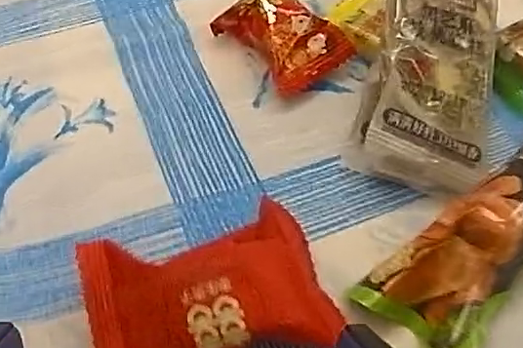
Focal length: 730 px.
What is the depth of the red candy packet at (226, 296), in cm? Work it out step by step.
Real size ~ 6.0 cm
Edges: (91, 330), (314, 275)
Size in pixels = sqrt((314 - 91)**2 + (330 - 275)**2) = 230 px
Distance = focal length * real size / size in pixels = 730 * 6.0 / 230 = 19.0 cm
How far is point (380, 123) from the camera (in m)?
0.213
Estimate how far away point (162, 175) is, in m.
0.231
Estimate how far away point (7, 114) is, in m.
0.249
